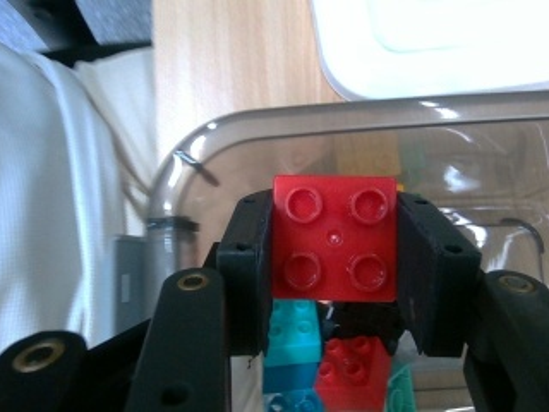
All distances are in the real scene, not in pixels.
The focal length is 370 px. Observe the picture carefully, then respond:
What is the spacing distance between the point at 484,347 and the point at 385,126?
0.239ft

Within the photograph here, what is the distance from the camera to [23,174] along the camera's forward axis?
0.25m

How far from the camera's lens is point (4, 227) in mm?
231

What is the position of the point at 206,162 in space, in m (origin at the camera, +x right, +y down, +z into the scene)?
(-0.022, -0.014, 0.125)

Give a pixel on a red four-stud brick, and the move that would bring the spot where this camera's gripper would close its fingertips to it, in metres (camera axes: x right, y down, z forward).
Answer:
(335, 237), offset (0.002, 0.002, -0.009)

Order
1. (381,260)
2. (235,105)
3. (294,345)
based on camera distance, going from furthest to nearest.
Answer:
(235,105) > (294,345) > (381,260)

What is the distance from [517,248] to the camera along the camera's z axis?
0.758 ft

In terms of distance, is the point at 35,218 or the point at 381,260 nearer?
the point at 381,260

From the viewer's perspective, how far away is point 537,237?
0.23 m

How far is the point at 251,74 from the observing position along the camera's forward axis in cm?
26.1

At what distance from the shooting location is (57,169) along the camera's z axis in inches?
10.56

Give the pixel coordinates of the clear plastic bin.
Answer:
(481,129)

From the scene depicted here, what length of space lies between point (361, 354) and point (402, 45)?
202mm

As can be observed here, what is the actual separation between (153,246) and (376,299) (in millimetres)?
70

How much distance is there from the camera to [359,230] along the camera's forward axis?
101mm

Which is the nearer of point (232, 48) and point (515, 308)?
point (515, 308)

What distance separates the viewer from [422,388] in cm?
22.3

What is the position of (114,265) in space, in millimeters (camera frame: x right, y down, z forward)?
(-55, 20, 132)

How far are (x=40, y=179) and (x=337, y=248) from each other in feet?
0.76
